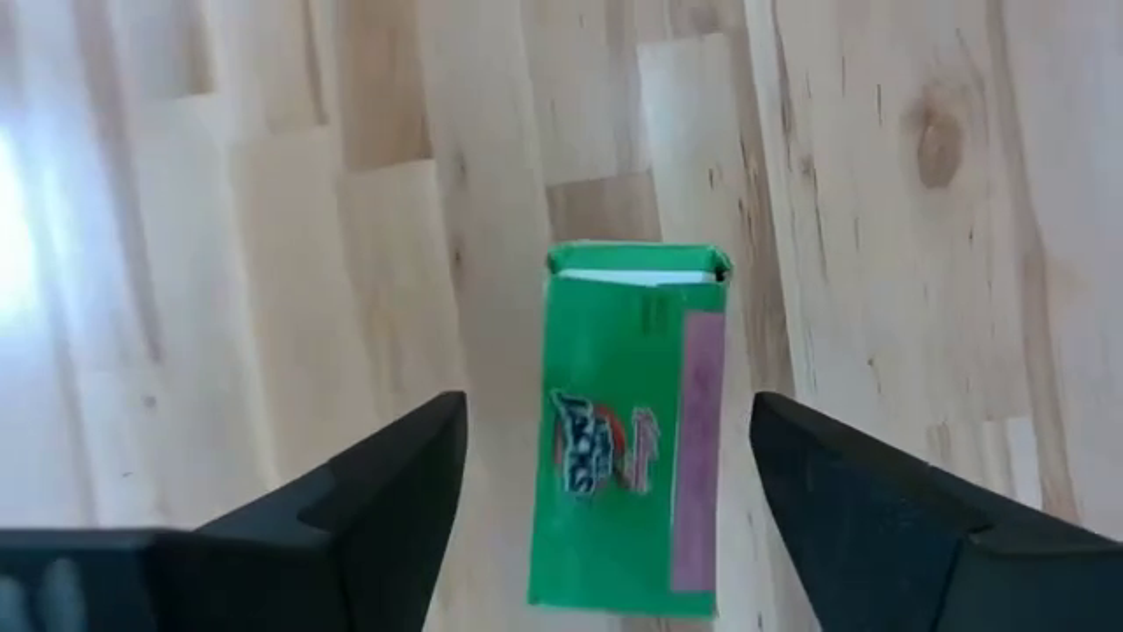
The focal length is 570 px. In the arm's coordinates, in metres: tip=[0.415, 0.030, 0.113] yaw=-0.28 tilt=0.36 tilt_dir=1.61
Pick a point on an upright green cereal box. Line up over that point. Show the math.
Upright green cereal box: pixel (629, 427)
Going straight down, the gripper lands at: (617, 420)
Gap right in the picture ≈ 0.002 m
Gap up in the picture ≈ -0.001 m
Picture right, in the arm's axes = (cos(yaw), sin(yaw)) = (cos(-0.28), sin(-0.28)) = (0.961, -0.276)
Picture up, in the arm's axes = (-sin(yaw), cos(yaw)) = (0.276, 0.961)
Move = gap right × picture right + gap up × picture up = 0.002 × (0.961, -0.276) + (-0.001) × (0.276, 0.961) = (0.002, -0.002) m
Target = tip + move = (0.415, 0.030) + (0.002, -0.002) = (0.417, 0.028) m
Length of the move = √(0.002² + (-0.002)²) = 0.003 m
Lined up before moving (within 0.02 m)? 0.003 < 0.02, so yes
